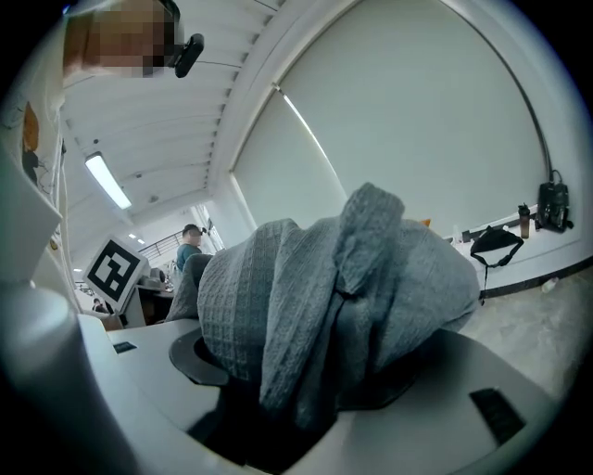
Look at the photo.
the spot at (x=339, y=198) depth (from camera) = 4 ft.
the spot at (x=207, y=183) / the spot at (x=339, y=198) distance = 9 ft.
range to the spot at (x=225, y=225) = 10 ft.
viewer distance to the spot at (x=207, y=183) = 8 ft.
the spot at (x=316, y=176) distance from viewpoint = 5 ft.
